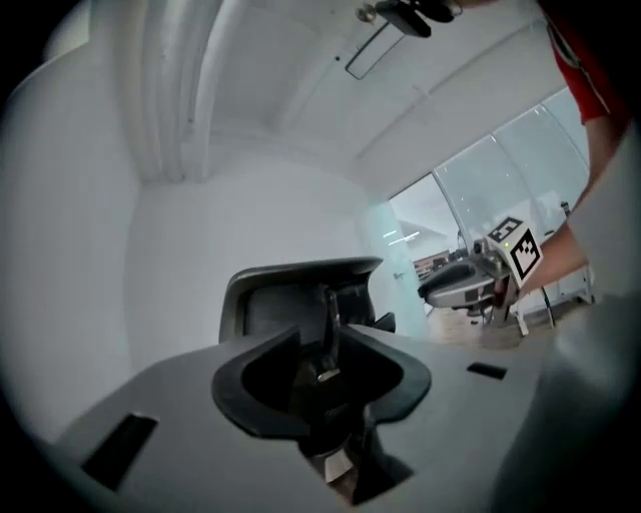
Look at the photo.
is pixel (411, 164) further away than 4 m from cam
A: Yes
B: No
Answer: B: No
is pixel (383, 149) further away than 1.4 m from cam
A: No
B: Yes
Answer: B: Yes
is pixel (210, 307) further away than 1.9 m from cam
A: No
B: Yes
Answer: A: No
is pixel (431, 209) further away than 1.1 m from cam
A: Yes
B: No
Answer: A: Yes
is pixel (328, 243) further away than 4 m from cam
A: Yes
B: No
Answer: B: No
